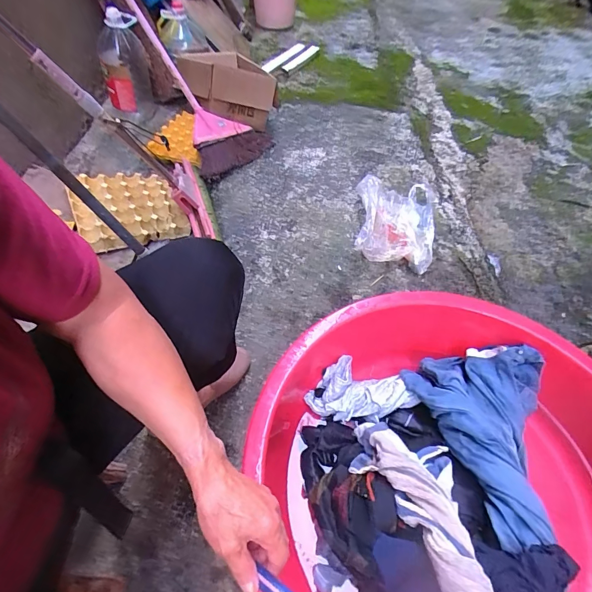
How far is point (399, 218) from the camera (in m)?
1.06
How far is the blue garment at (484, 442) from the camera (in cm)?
66.1
